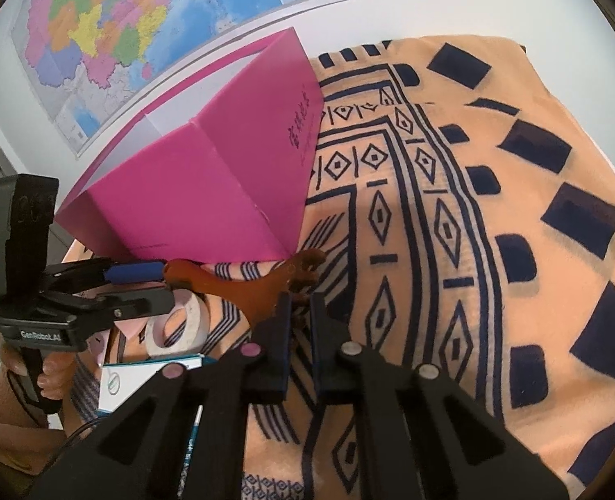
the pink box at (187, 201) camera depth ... 12.6 cm
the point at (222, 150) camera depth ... 10.0 cm
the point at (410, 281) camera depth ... 12.5 cm
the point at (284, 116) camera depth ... 16.3 cm
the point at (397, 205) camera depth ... 15.7 cm
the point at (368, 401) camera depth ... 6.6 cm
